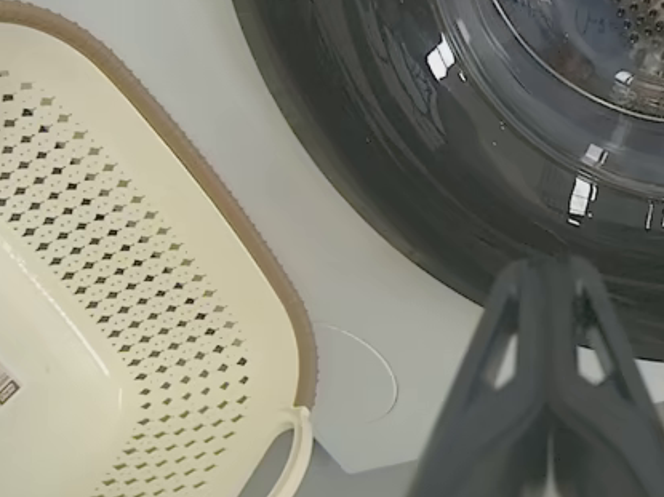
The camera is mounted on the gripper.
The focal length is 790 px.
Looking at this photo, what's the depth of the spot at pixel [615, 154] (cm)?

43.8 centimetres

Looking at this photo, what's the depth of the spot at pixel [322, 385] (cm)?

62.6 centimetres

Looking at this photo, what's the depth of the spot at pixel [332, 71] (cm)?

41.2 centimetres

Looking at this photo, what's the depth of the spot at pixel [40, 8] (cm)?

45.8 centimetres

Looking at this photo, what's the depth of the spot at pixel [503, 103] (cm)?

43.5 centimetres

Looking at this photo, what's the depth of the spot at pixel [324, 27] (cm)?

40.1 centimetres

What's the camera depth reading for the spot at pixel [356, 173] (cm)?

44.1 centimetres

